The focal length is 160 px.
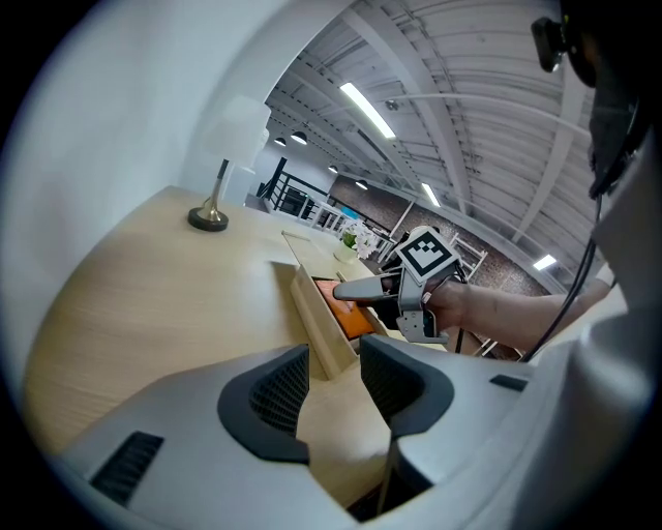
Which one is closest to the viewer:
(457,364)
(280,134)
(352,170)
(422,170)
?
(457,364)

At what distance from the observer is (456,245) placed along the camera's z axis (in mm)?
3804

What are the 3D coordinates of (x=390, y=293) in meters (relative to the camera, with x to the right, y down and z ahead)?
(0.086, 0.044, 0.222)

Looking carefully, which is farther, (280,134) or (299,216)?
(280,134)

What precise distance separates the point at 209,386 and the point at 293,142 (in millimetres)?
6315

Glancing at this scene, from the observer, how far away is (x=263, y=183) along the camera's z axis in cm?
472.0

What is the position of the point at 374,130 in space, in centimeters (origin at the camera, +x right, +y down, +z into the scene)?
(94.8, -299.8, 282.2)

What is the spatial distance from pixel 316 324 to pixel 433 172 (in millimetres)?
4550

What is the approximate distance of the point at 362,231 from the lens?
704 mm

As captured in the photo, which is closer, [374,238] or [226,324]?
[226,324]

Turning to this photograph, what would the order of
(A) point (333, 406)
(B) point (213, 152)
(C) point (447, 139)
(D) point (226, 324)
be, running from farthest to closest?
1. (C) point (447, 139)
2. (B) point (213, 152)
3. (D) point (226, 324)
4. (A) point (333, 406)

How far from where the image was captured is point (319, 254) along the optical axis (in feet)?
1.564

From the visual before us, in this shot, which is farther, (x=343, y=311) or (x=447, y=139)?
(x=447, y=139)

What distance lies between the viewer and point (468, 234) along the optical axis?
3.619m

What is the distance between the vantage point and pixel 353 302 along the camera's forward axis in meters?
0.312

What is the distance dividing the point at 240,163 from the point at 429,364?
0.517 meters

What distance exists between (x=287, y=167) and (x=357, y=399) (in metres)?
6.077

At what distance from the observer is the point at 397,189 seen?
16.139 feet

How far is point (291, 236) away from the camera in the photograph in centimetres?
48.9

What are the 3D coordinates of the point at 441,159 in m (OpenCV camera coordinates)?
(2.298, -2.209, 2.551)

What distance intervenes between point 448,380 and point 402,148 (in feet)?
14.480

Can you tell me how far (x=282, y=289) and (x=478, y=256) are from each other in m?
5.121

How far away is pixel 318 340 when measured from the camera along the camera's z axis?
262 millimetres
